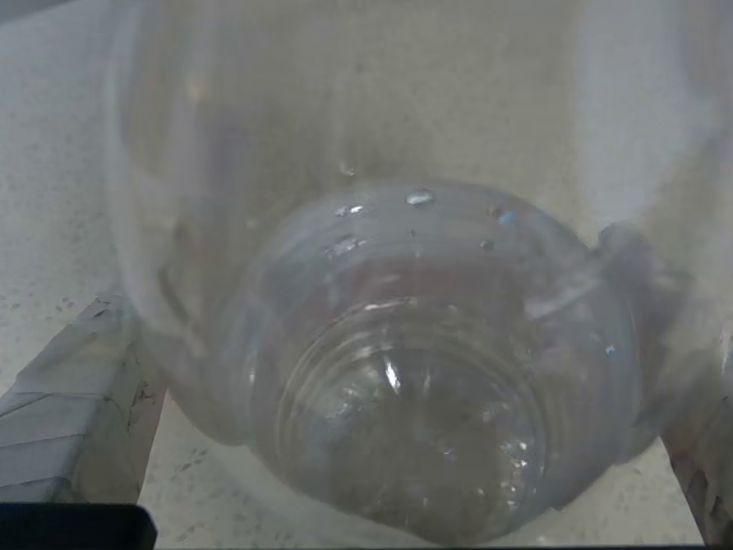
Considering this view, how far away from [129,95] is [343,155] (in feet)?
0.43

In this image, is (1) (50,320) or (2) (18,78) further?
(2) (18,78)

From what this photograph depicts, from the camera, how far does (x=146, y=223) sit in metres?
0.24

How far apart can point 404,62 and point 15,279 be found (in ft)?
0.72

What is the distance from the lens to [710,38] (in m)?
0.27

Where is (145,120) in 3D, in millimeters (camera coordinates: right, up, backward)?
(-115, 80, -272)

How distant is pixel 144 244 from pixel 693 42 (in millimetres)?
288

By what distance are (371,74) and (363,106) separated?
24mm

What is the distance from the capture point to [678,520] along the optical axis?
171mm

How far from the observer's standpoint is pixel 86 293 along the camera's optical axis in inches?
9.18

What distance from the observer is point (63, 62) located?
319 mm

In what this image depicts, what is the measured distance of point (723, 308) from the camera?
0.681 feet

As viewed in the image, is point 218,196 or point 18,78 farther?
point 18,78

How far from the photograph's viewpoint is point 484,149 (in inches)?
9.55

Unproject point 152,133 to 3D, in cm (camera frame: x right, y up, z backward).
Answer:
(-10.9, 7.2, -26.7)

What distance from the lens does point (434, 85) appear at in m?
0.27
